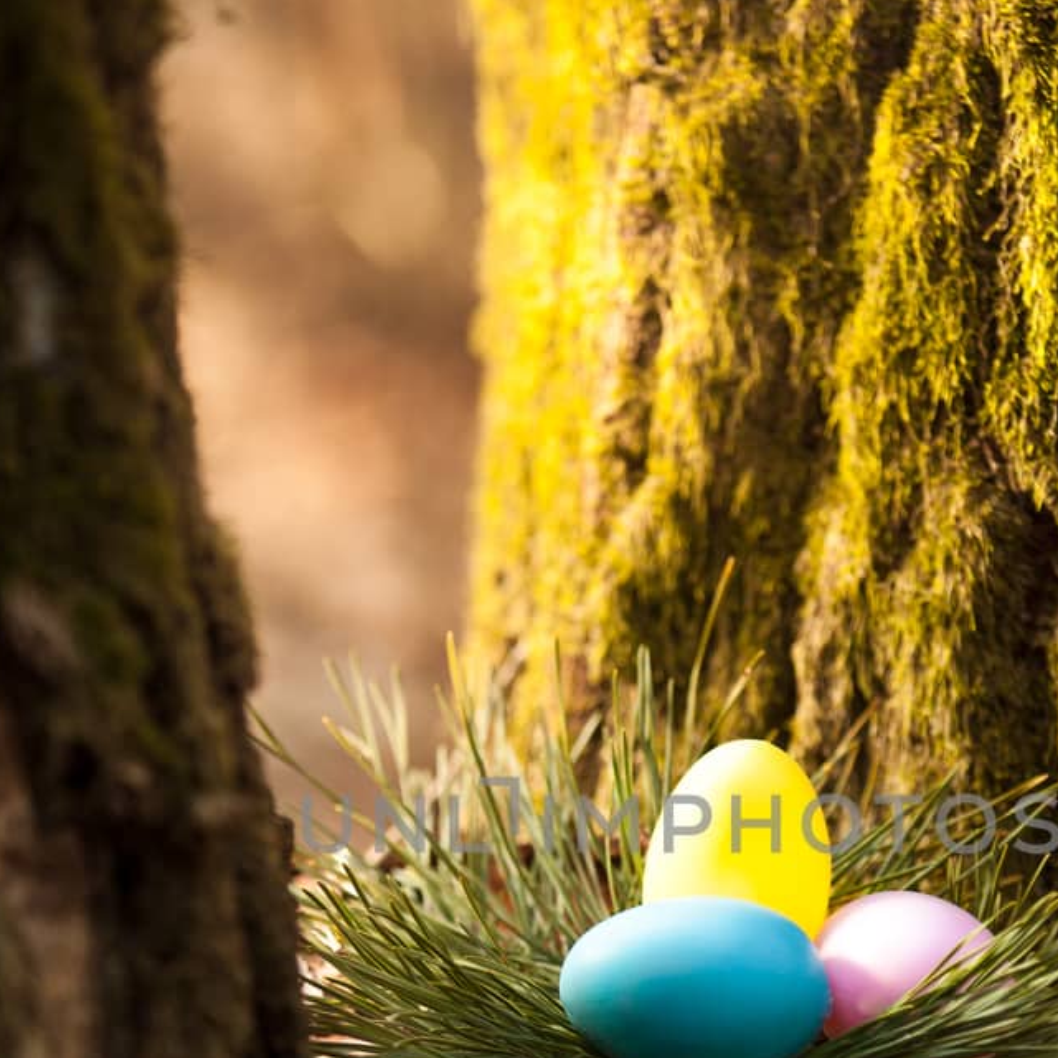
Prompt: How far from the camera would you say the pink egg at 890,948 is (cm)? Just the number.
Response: 49.5

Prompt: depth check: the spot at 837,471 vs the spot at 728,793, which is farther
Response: spot at 837,471

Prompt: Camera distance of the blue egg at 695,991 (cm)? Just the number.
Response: 45.1

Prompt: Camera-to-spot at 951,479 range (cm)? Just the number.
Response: 55.0

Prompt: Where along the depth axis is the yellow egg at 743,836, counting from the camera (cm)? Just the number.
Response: 49.6

